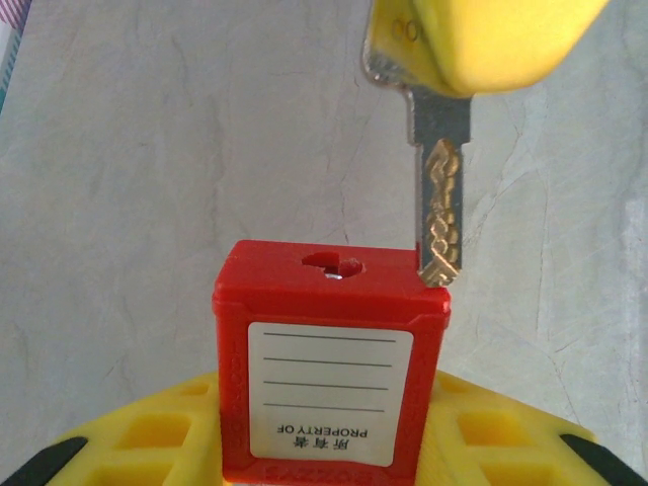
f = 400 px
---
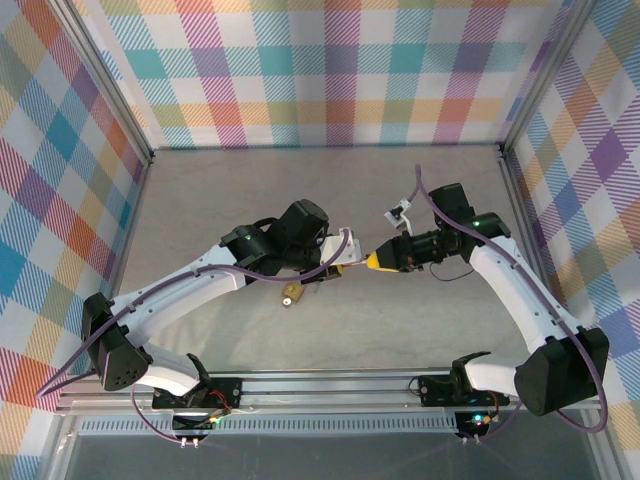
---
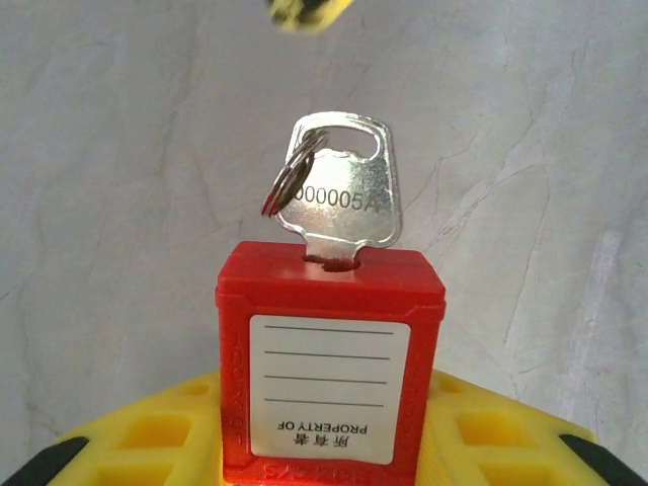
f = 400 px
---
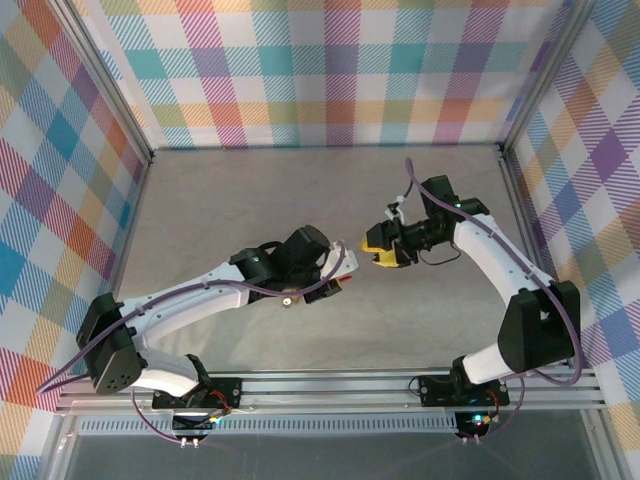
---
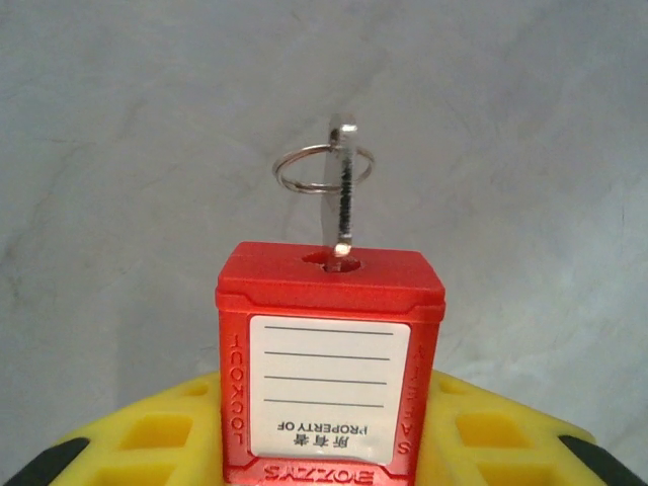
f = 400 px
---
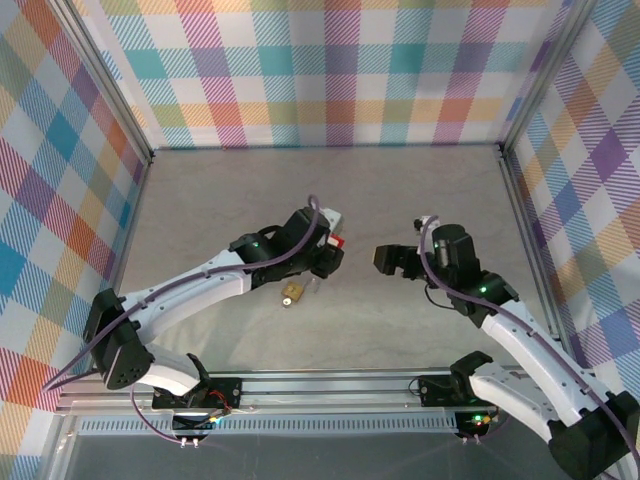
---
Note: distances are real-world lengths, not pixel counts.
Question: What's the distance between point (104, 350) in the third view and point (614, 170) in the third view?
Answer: roughly 14.0 inches

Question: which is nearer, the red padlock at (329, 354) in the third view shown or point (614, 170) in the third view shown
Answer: The red padlock at (329, 354) in the third view shown is closer to the camera.

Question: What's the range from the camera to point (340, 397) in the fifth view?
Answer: About 2.7 inches from the camera.

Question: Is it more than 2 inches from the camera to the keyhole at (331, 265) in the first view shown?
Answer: Yes.

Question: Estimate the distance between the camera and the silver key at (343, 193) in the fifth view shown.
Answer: Estimated at 2.9 inches.

